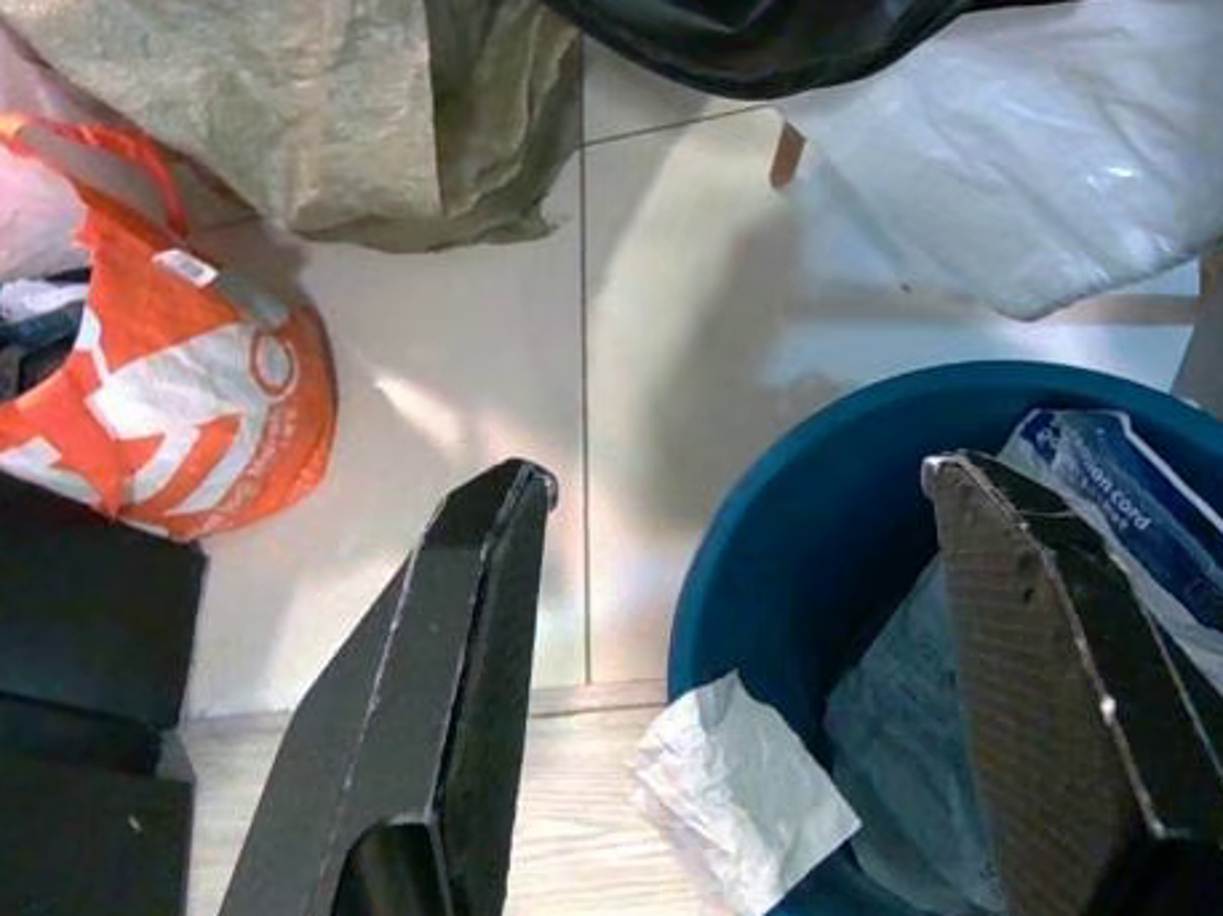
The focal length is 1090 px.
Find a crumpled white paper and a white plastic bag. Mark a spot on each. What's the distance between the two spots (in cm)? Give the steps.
Crumpled white paper: at (741, 794), depth ≈ 49.5 cm
White plastic bag: at (1034, 137), depth ≈ 57.4 cm
Difference in the image plane ≈ 35.7 cm
Depth difference = 57.4 - 49.5 = 7.9 cm
Total distance = √(difference in the image plane² + depth difference²) = √(35.7² + 7.9²) = 36.6 cm
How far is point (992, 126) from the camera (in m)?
0.579
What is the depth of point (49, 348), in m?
0.894
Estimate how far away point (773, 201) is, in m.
0.950
